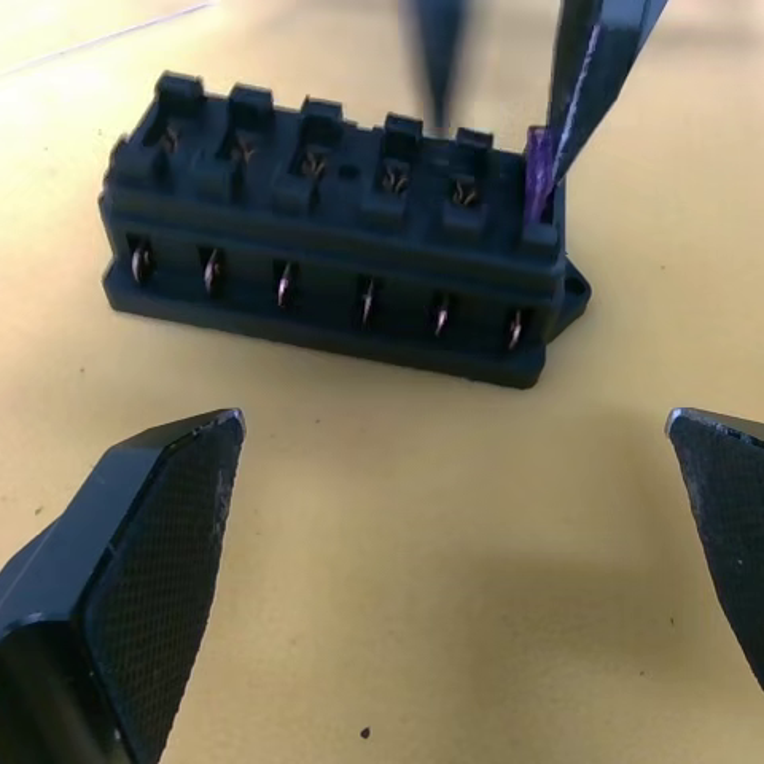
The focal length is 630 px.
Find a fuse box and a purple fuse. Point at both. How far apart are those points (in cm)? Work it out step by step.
Fuse box: pixel (343, 263), depth ≈ 11.8 cm
Purple fuse: pixel (538, 174), depth ≈ 11.4 cm
Gap across the image ≈ 3.9 cm
Depth gap = 11.8 - 11.4 = 0.4 cm
Distance = √(gap across the image² + depth gap²) = √(3.9² + 0.4²) = 3.9 cm
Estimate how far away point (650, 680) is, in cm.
9.8
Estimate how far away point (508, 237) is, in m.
0.12
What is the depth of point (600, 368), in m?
0.13
